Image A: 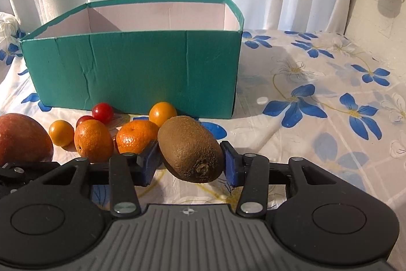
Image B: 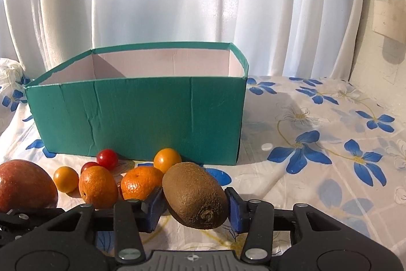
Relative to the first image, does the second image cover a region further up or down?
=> up
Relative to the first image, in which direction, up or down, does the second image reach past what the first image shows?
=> up
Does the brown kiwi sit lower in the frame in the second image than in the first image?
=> yes
